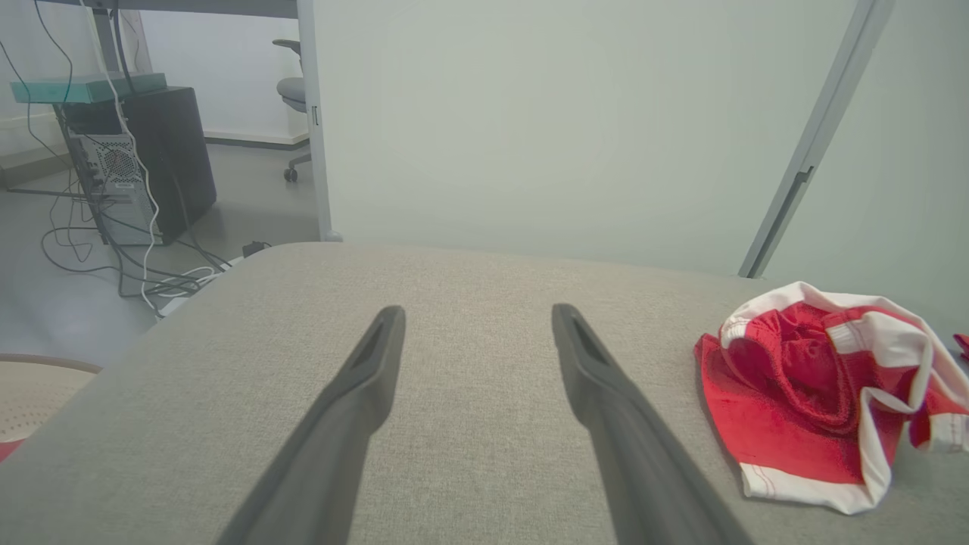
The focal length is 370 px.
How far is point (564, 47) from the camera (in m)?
0.665
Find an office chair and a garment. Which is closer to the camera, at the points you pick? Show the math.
Office chair: at (292, 95), depth ~ 179.5 cm
Garment: at (794, 408), depth ~ 28.2 cm
Comparison: 28.2 < 179.5
Answer: garment
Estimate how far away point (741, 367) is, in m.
0.300
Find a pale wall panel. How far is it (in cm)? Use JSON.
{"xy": [529, 128], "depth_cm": 73.7}
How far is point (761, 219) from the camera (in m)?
0.817
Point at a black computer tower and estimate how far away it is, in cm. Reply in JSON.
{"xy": [163, 158], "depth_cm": 121.0}
